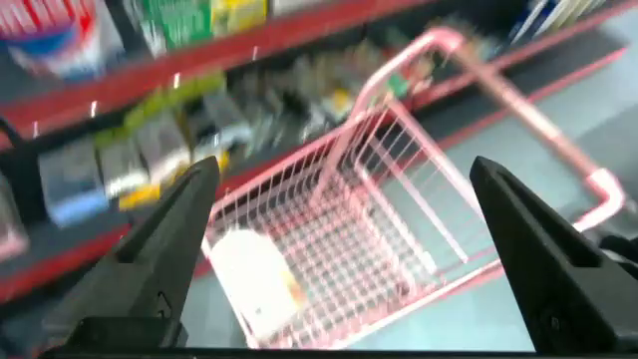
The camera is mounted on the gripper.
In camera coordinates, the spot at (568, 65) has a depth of 1.282 m.
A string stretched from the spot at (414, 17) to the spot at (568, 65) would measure 0.722 m.
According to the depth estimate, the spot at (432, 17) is 1.105 m from the camera.
